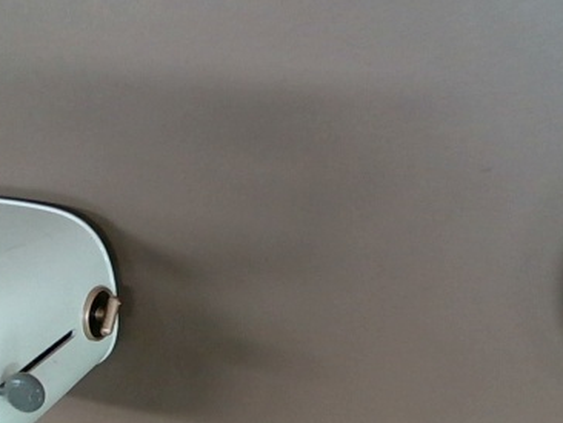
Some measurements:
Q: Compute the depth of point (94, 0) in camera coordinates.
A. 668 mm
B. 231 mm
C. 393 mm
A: C
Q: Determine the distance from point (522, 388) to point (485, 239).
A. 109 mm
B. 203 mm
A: A
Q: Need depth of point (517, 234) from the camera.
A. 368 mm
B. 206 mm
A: A
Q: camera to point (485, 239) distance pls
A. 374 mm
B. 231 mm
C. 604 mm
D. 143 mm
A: A
